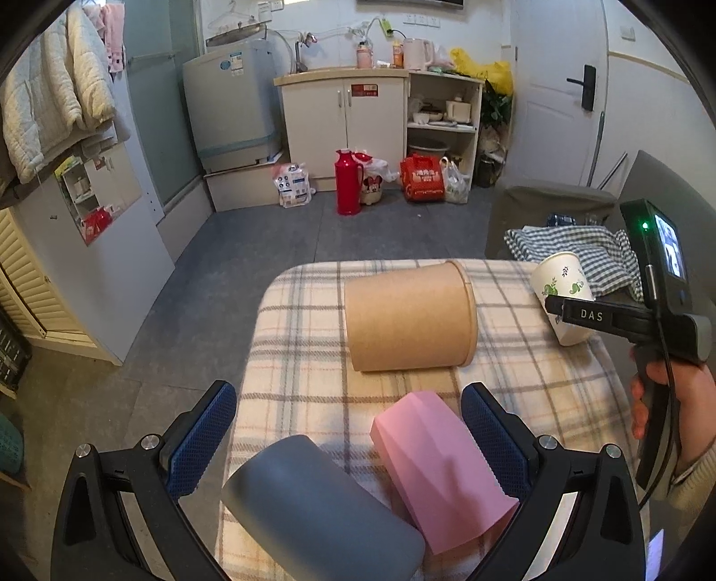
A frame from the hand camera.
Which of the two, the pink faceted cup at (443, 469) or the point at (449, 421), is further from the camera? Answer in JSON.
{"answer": "point at (449, 421)"}
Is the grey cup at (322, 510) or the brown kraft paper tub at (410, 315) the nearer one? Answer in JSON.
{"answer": "grey cup"}
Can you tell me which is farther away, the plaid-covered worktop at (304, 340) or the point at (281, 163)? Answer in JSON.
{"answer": "point at (281, 163)"}
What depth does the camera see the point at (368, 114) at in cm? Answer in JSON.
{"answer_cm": 130.4}
